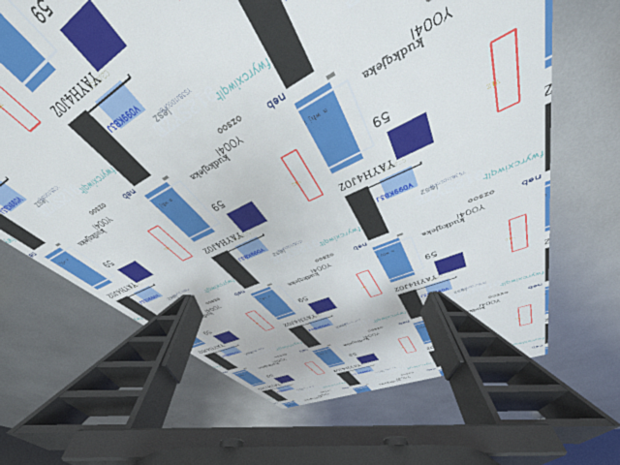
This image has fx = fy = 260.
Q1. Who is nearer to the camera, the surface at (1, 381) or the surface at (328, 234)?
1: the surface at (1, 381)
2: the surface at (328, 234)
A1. 2

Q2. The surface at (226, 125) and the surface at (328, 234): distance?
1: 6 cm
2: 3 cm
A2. 1

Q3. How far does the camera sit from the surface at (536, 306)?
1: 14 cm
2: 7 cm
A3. 1

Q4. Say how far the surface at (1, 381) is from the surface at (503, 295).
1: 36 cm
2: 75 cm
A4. 1

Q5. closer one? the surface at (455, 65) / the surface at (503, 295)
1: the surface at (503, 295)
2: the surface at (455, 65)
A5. 2

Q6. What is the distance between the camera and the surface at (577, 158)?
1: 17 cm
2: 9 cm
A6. 2

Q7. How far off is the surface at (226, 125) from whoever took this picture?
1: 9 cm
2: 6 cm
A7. 1

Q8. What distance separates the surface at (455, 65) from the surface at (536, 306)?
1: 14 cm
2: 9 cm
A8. 1

